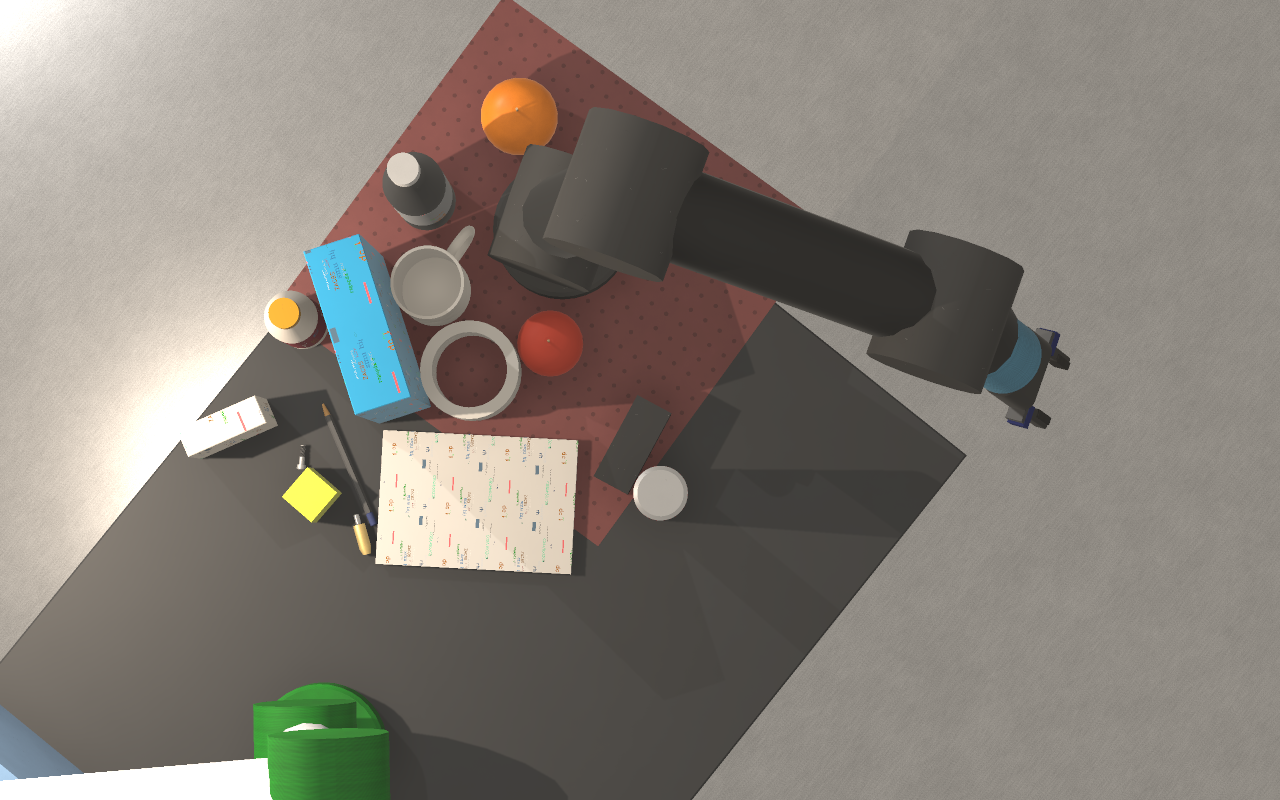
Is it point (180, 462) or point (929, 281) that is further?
point (180, 462)

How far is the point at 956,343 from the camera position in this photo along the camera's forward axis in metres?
2.056

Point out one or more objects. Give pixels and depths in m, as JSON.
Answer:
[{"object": "bottle", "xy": [295, 320], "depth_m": 2.335}]

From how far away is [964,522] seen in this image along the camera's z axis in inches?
132.77

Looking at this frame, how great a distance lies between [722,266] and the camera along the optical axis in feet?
6.585

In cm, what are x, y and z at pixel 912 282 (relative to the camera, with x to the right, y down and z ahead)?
(23.3, -10.1, 205.1)

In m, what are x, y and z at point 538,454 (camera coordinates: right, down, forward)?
(-0.104, 0.056, 2.449)

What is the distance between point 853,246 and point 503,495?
568mm

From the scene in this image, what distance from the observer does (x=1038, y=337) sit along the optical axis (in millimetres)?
2236

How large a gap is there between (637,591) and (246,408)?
17.19 inches

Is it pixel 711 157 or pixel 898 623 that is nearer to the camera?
pixel 711 157

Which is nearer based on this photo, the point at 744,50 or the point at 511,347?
the point at 511,347

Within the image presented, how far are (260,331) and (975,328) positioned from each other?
1.568 metres

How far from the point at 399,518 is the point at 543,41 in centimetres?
51.4

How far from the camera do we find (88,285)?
133.86 inches

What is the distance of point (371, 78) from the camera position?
3412 millimetres

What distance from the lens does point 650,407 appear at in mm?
2417

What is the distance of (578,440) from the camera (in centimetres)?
246.0
